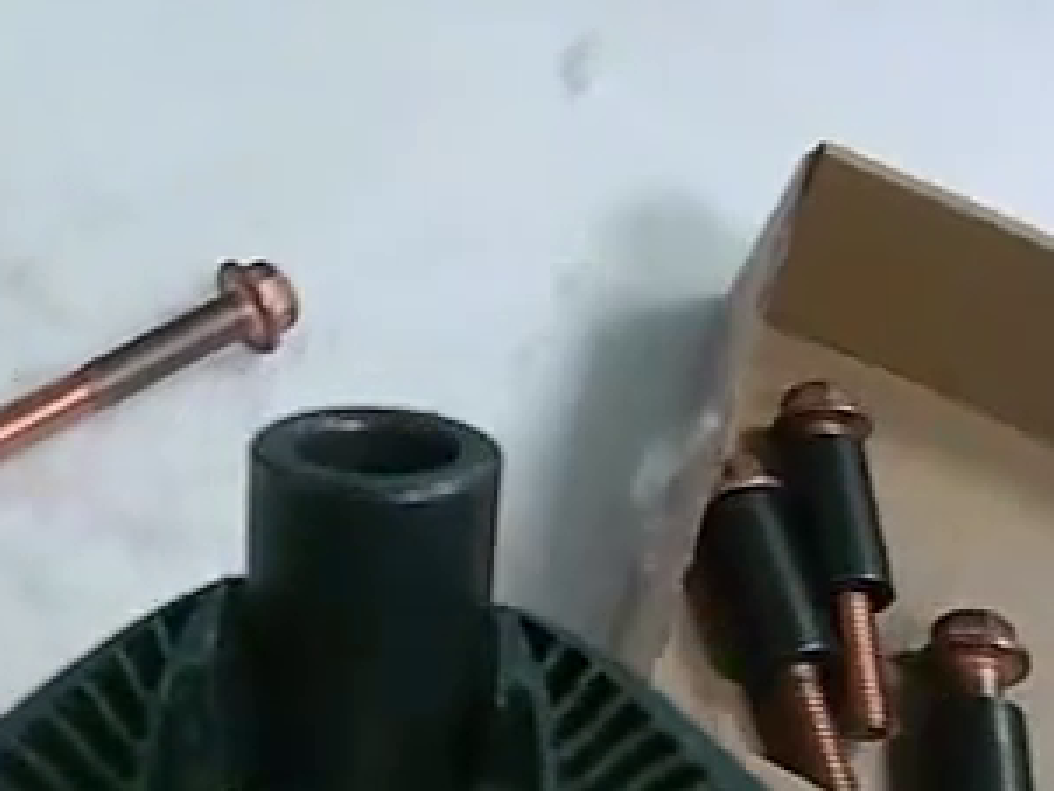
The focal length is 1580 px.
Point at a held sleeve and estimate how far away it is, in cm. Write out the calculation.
Position in the image: (372, 593)
Edges: (246, 664), (494, 668)
Apparent size = sqrt((494 - 246)^2 + (668 - 664)^2) = 248 px
True size: about 2.0 cm
Depth = focal length * true size / apparent size = 1580 * 2.0 / 248 = 12.7 cm
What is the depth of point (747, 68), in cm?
41.4
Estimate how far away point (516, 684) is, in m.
0.123
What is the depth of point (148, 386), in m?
0.312
